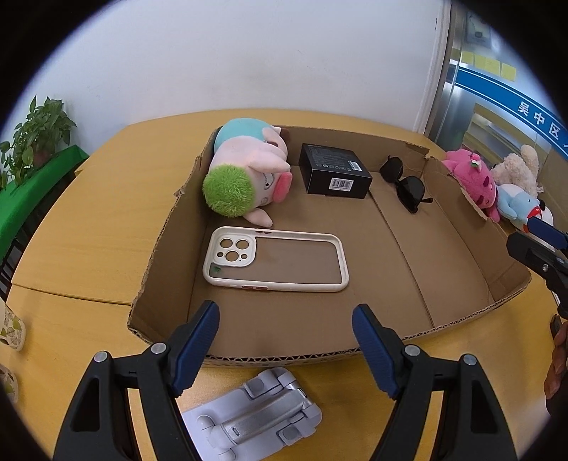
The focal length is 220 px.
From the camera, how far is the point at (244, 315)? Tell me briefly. Roughly 19.3 centimeters.
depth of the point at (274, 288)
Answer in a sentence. It's 21.1 centimeters away.
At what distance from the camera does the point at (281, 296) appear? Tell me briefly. Looks like 21.0 centimeters.
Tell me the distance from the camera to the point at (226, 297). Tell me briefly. 20.4 centimeters.
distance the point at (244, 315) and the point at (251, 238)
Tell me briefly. Estimated: 9.5 centimeters.
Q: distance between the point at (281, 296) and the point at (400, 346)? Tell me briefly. About 14.7 centimeters, straight-line.
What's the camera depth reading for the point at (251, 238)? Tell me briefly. Looks like 25.3 centimeters.
